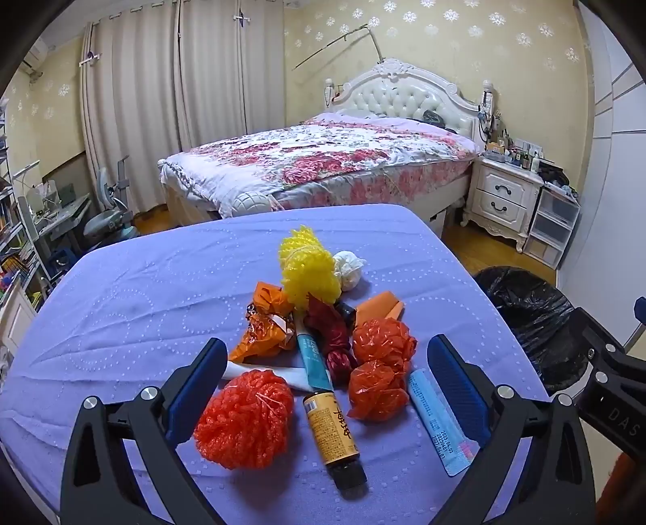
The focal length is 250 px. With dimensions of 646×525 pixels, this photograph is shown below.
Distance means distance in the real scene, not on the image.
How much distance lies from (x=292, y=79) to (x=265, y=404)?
3.57 m

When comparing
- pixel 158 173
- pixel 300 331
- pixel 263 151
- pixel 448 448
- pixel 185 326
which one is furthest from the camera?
pixel 158 173

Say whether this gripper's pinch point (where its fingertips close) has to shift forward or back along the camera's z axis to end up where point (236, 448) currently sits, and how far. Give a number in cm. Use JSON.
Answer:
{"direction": "back", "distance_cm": 3.0}

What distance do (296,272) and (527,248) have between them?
1894 mm

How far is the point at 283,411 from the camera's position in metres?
0.13

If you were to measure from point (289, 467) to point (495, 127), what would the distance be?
2236mm

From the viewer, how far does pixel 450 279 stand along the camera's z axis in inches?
10.43

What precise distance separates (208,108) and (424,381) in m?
2.99

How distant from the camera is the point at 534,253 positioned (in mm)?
1320

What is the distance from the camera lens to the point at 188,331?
0.22 m

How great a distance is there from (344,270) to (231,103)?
2.95 metres

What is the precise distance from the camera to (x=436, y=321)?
0.722 feet

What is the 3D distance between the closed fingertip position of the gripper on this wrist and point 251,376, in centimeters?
5.8

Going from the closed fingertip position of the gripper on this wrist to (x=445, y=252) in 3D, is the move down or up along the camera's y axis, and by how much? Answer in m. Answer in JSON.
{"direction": "up", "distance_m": 0.061}

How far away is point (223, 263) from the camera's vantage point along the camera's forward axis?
0.32m

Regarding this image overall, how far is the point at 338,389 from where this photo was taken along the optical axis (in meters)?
0.17

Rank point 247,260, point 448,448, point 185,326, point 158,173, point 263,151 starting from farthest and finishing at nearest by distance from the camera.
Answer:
point 158,173 > point 263,151 > point 247,260 > point 185,326 > point 448,448

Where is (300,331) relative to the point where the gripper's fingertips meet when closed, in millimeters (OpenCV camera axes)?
(-22, 15, 73)

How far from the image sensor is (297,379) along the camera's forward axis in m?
0.17

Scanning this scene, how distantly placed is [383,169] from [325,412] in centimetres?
83.0

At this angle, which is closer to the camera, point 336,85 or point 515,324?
point 515,324

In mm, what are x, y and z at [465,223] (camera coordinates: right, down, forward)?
(1047, -361, 1637)

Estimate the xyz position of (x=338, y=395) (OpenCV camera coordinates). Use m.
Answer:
(0.009, 0.094, 0.170)

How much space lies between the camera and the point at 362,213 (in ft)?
1.37

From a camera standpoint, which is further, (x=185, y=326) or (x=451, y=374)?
(x=185, y=326)

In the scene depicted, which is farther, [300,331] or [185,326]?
[185,326]

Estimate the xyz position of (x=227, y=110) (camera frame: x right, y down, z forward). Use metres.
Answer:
(-1.127, -1.832, 2.219)
